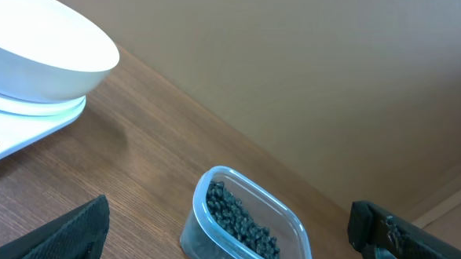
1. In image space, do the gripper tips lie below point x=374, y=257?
no
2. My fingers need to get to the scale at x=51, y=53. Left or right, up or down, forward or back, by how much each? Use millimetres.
245 to the left / 10 up / 270 forward
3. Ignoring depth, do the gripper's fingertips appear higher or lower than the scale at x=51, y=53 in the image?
lower
